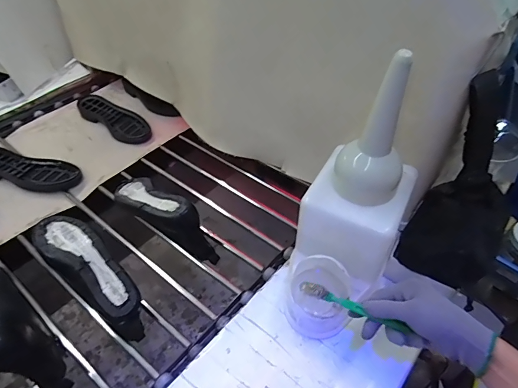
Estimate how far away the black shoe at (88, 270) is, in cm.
60.4
